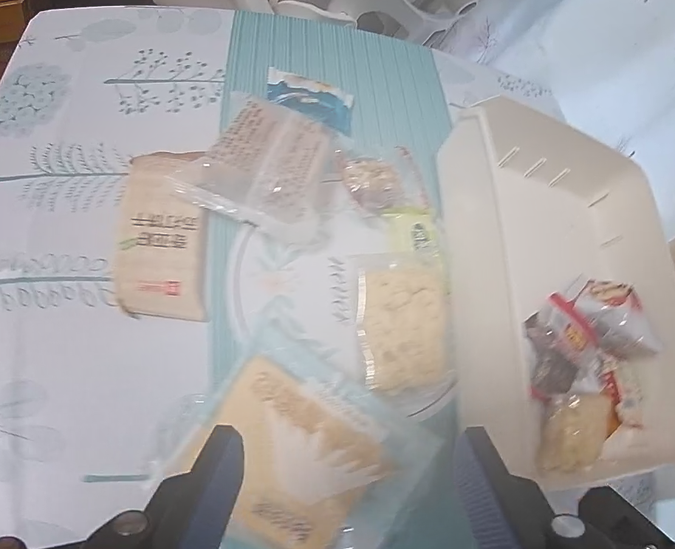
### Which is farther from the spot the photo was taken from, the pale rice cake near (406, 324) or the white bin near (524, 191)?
the white bin

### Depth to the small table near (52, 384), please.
about 0.241 m

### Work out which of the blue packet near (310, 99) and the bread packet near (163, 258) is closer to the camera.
the bread packet

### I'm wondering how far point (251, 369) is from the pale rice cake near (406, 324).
about 0.105 m

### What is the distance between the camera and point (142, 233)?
about 0.283 m

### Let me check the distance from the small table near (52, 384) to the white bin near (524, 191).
about 0.454 m

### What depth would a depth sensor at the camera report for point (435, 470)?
about 0.305 m

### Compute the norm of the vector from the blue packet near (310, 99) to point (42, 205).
about 0.227 m

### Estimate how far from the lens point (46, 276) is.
about 0.263 m

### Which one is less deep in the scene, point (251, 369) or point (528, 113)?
point (251, 369)

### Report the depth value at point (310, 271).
about 0.330 m

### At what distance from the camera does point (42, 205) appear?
about 0.279 m

